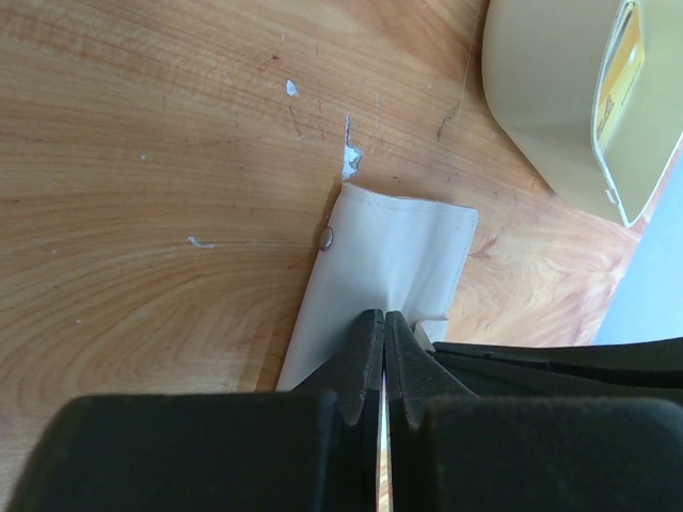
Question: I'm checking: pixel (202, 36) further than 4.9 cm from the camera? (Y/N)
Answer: Y

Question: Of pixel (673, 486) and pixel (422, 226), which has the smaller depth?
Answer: Going with pixel (673, 486).

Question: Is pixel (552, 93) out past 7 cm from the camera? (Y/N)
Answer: Y

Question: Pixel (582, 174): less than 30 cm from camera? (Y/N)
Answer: Y

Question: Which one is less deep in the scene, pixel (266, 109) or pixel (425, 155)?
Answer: Pixel (266, 109) is closer to the camera.

